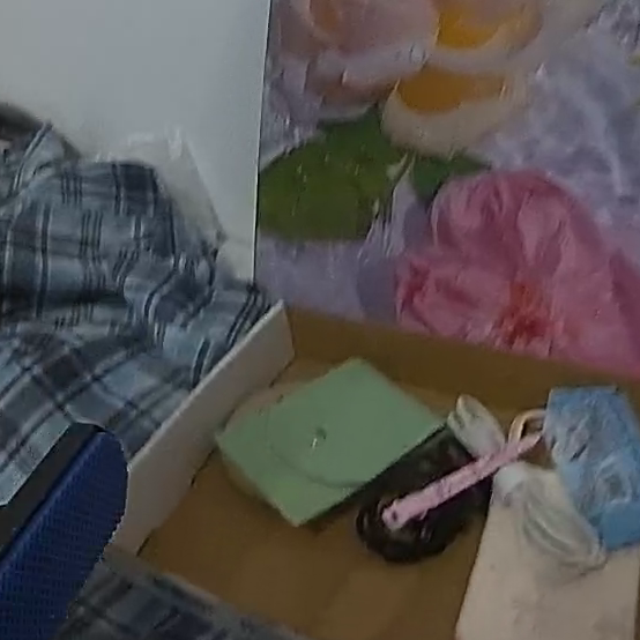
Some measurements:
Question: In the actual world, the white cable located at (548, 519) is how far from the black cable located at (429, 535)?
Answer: 5.2 cm.

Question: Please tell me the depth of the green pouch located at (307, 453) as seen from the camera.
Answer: 32.0 cm.

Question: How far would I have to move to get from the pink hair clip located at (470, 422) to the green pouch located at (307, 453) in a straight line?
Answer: 7.9 cm.

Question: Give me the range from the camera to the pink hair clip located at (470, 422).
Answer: 33.5 cm.

